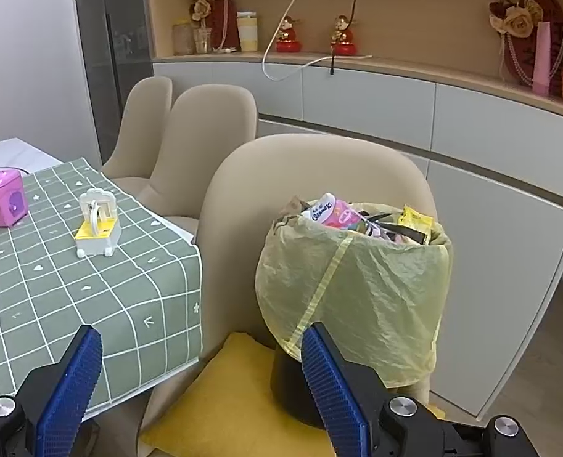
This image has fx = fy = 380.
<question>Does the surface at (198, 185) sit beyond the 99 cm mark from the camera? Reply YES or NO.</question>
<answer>YES</answer>
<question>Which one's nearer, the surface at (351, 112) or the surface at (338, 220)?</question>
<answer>The surface at (338, 220)</answer>
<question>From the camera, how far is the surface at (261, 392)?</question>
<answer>54.6 cm</answer>
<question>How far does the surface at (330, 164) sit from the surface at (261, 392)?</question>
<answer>36.8 cm</answer>
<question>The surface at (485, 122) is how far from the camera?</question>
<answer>79.0 cm</answer>
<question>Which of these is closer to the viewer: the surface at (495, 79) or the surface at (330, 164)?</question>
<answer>The surface at (330, 164)</answer>
